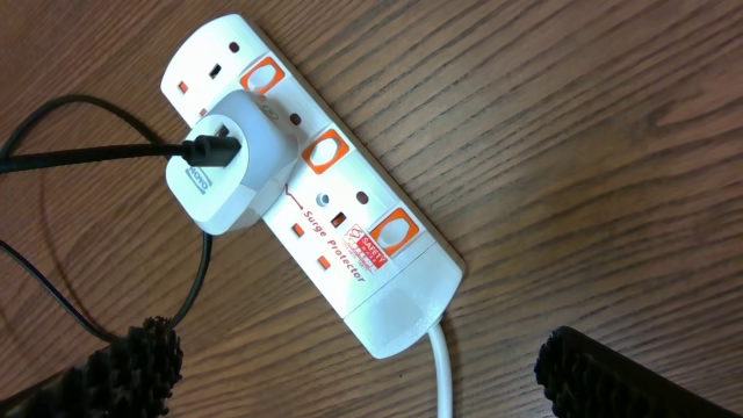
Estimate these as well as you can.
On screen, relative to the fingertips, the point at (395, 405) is lower.
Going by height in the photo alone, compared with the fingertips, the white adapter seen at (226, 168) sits higher.
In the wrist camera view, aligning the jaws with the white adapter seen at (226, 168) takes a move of 0.065 meters to the left and 0.016 meters up.
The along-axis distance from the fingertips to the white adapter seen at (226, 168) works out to 0.091 meters.
